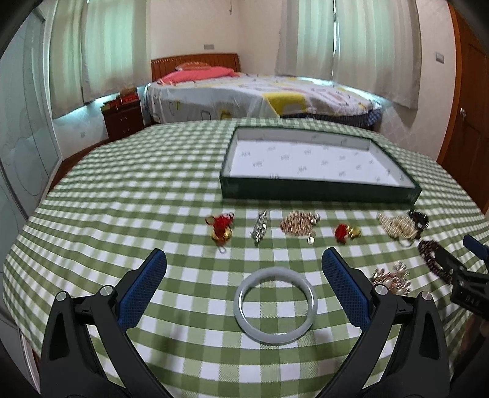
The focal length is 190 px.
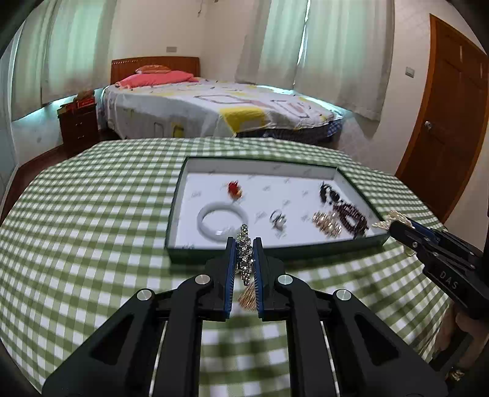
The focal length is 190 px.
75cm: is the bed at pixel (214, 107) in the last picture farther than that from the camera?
no
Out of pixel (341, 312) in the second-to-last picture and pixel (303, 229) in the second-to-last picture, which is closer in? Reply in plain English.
Pixel (341, 312) in the second-to-last picture is nearer the lens.
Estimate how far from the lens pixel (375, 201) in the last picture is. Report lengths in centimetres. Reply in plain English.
It's about 37.6cm away.
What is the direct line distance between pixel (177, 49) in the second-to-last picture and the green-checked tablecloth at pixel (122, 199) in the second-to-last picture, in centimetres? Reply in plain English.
Close to 266.5cm.
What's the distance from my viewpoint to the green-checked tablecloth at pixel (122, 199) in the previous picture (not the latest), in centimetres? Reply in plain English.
Roughly 25.1cm.
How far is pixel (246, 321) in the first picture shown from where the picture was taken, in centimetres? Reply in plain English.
Somewhere near 12.4cm.
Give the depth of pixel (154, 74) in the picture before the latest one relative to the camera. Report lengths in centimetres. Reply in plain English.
181.4cm from the camera.
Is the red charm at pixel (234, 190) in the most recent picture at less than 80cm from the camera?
yes
